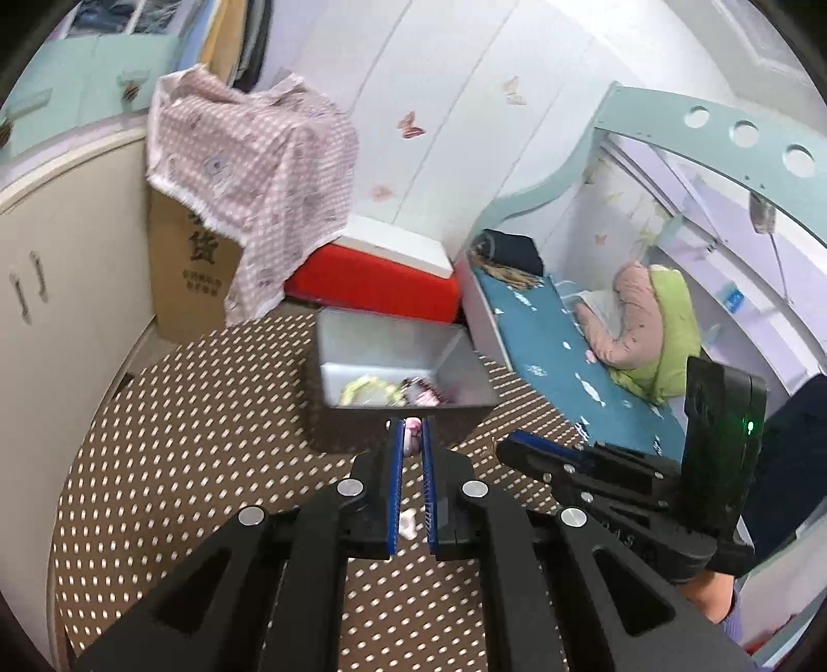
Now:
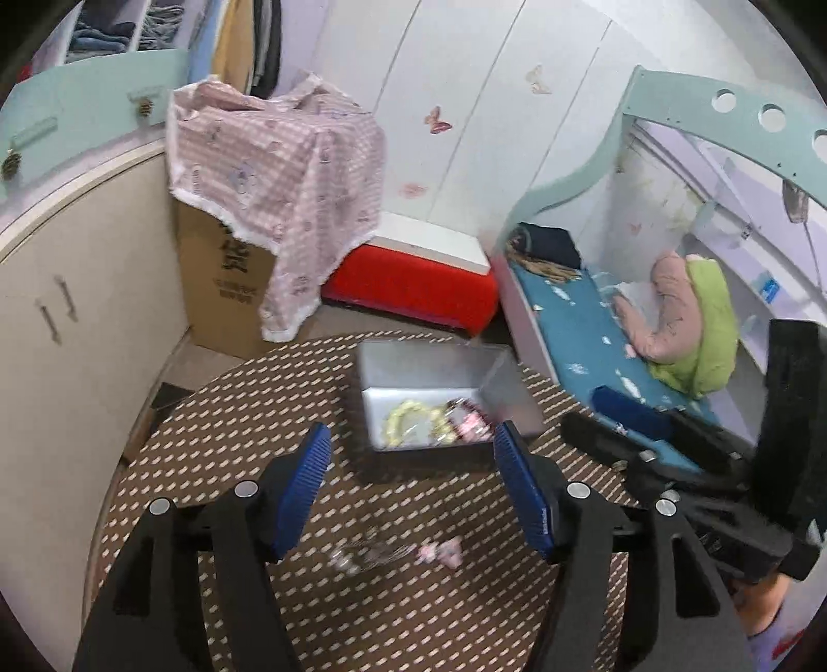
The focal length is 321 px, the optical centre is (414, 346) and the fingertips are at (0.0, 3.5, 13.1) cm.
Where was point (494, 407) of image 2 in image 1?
[449, 385]
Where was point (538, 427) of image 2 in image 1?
[492, 401]
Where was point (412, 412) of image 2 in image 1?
[368, 387]
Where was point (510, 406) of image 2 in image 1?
[464, 384]
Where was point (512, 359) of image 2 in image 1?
[468, 345]
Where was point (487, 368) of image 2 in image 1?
[443, 347]
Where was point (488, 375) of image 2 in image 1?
[443, 354]
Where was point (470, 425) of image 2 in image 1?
[424, 402]
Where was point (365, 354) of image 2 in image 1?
[324, 328]
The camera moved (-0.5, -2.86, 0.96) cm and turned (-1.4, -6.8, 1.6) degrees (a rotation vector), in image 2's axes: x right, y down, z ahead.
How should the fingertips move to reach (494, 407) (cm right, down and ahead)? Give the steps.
Match in image 1: (449, 385)
Lens distortion: small
Corrected for the turn = (449, 385) rotated by (1.4, 6.8, -1.6) degrees = (489, 376)
Disparity in y = 376 - 407 = -31 px
Pixels from centre = 376 - 346 = 30 px
Depth = (focal length × move down - pixels from centre × move ahead) / disparity = (321 × (-2.86) - 30 × 0.96) / (-31) = (-918.06 - 28.8) / (-31) = -946.86 / (-31) = 30.5 cm
Right of the camera ≈ 7.9 cm
Down from the camera ≈ 5.9 cm
Offset = (right, down, depth) - fingertips = (7.9, 5.9, 30.5) - (0.0, 3.5, 13.1) = (7.9, 2.4, 17.4) cm
Between the fingers? no
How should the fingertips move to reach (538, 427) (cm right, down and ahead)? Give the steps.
Match in image 1: (492, 401)
Lens distortion: too large to triangulate
Depth ≈ 23.7 cm
Right of the camera ≈ 9.9 cm
Down from the camera ≈ 6.5 cm
Offset = (right, down, depth) - fingertips = (9.9, 6.5, 23.7) - (0.0, 3.5, 13.1) = (9.9, 3.0, 10.6) cm
Between the fingers? no
